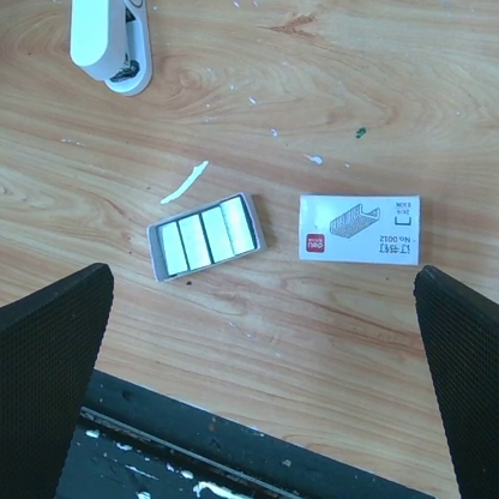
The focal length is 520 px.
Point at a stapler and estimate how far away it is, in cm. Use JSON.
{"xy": [112, 49], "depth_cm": 25.1}
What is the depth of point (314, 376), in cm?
24.9
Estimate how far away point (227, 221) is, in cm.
25.6
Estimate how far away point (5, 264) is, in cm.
30.2
